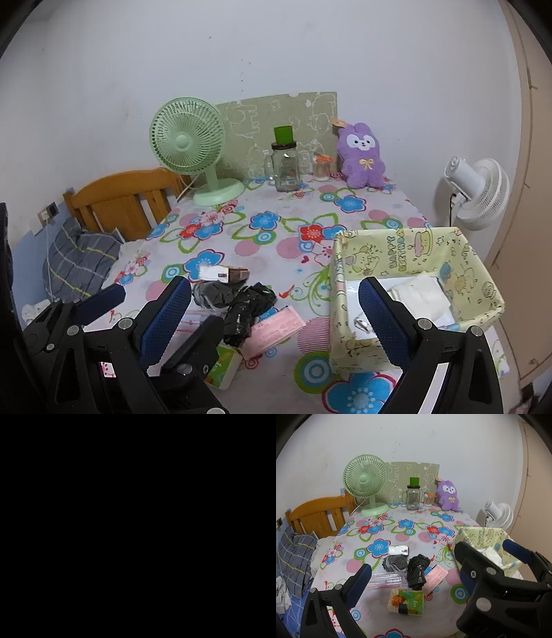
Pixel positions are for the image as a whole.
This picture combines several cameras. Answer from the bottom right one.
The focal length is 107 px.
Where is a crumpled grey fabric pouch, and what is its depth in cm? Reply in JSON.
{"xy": [395, 564], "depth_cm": 24.4}
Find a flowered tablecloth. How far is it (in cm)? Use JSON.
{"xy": [414, 533], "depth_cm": 41.5}
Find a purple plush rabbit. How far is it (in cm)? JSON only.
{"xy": [448, 496], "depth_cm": 59.5}
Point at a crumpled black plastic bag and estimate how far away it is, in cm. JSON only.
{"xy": [417, 571], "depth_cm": 22.9}
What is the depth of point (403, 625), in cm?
15.5
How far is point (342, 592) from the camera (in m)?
0.058
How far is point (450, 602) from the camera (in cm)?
19.8
